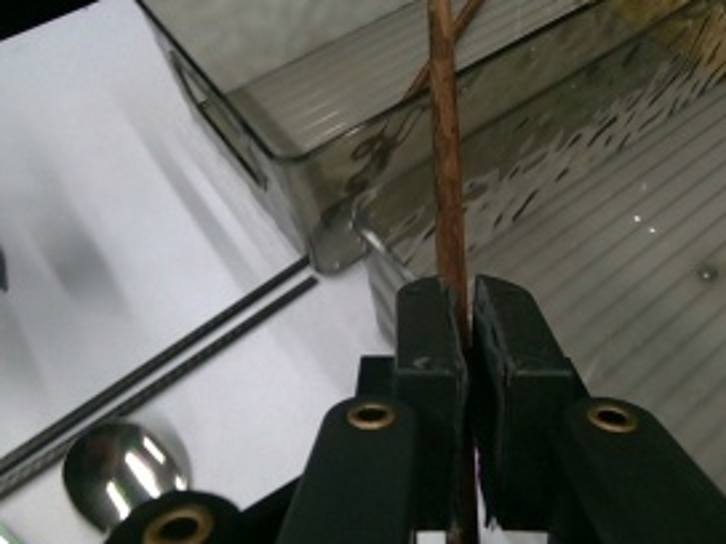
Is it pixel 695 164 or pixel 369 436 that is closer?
pixel 369 436

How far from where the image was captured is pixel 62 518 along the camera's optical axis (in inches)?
8.75

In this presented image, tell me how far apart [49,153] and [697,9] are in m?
0.337

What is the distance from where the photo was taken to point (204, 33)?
31.7 centimetres

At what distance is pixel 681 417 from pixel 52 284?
284 mm

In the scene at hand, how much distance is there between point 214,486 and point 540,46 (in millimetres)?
218

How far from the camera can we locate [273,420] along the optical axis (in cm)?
23.3

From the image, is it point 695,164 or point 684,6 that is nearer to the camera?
point 684,6

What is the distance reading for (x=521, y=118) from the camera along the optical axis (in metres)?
0.216

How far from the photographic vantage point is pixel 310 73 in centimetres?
35.0

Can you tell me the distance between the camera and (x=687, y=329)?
23.1cm

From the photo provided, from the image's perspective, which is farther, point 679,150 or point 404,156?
point 679,150

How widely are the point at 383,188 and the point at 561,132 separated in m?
0.098

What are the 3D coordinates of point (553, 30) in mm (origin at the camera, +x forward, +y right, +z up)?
(233, 78, 99)

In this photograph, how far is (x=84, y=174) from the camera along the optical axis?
0.326m

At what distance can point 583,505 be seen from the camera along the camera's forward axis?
0.060 meters

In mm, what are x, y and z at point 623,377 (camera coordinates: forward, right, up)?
(224, 104, -42)

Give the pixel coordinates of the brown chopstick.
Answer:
[444,161]
